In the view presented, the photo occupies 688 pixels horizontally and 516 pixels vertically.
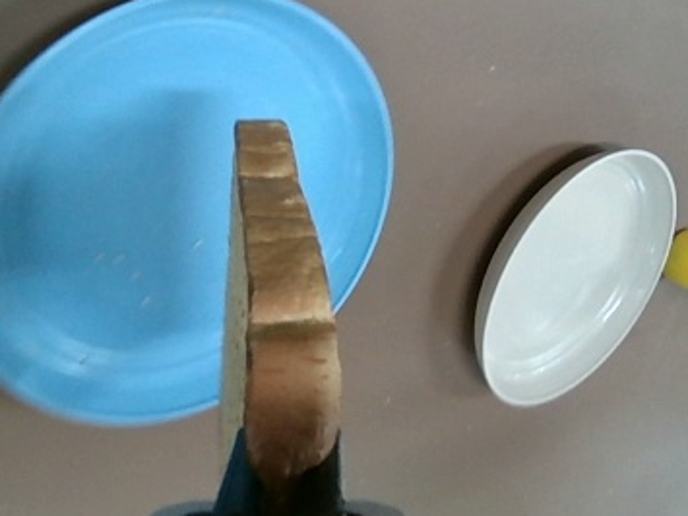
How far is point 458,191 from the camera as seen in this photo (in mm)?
447

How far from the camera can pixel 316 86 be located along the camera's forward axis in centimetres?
33.9

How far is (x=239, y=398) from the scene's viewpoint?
0.524 feet

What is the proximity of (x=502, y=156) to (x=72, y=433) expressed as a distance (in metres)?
0.284

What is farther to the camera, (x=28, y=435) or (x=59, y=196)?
(x=28, y=435)

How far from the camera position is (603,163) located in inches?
19.71

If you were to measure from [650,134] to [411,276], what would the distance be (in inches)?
8.89

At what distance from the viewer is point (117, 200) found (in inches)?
12.05

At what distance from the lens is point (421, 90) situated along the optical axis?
1.285ft

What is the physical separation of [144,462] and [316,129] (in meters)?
0.195

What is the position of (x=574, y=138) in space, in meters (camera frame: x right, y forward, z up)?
(0.152, 0.491, 0.079)

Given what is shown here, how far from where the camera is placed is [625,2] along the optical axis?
458 mm

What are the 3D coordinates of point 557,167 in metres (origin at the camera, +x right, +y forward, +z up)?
(0.141, 0.496, 0.060)

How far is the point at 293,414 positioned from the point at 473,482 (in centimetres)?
52.0

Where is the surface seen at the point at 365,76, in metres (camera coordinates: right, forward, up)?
(0.010, 0.337, 0.083)

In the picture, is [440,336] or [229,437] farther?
[440,336]

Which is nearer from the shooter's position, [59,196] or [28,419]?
[59,196]

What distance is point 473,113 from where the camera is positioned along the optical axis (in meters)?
0.424

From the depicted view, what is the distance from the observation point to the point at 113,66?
0.273m

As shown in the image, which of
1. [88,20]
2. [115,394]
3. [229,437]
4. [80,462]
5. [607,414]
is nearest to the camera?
[229,437]

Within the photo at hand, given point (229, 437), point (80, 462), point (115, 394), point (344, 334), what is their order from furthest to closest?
1. point (344, 334)
2. point (80, 462)
3. point (115, 394)
4. point (229, 437)

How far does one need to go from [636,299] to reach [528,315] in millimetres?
113
